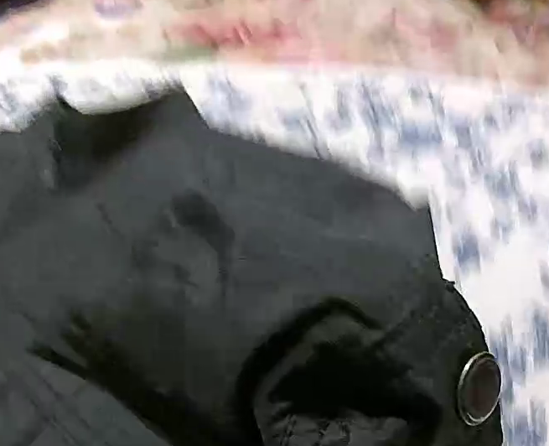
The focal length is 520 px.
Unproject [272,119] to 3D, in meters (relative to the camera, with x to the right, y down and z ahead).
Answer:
(-0.003, -0.098, 0.481)

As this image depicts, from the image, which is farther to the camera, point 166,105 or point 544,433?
point 166,105

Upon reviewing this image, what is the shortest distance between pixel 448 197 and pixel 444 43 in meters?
0.59

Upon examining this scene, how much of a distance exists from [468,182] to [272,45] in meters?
0.45

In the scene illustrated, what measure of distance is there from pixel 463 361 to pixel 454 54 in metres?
0.78

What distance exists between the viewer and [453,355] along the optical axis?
13.1 cm

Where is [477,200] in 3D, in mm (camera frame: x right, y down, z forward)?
(156, -22, 384)

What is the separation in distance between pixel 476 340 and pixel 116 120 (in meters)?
0.29

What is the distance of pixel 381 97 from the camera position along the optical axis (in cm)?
52.4

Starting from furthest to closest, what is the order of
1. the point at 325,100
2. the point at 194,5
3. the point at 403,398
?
the point at 194,5 > the point at 325,100 > the point at 403,398

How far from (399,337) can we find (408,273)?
0.02 m

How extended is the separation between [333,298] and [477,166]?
34.2cm

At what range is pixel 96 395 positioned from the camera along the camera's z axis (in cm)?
14.9

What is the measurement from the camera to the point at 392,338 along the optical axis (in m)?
0.13

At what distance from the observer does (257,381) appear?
0.429 feet

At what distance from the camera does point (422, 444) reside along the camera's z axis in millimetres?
126

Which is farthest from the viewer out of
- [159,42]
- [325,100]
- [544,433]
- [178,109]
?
[159,42]

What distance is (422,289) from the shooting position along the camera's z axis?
0.14 meters

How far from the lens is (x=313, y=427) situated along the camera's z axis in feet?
0.39

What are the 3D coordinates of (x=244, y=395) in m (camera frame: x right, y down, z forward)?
(-0.008, 0.045, 0.131)

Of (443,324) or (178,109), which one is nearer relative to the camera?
(443,324)

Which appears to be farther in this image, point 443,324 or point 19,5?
point 19,5

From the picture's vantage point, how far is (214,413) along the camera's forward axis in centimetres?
13.4
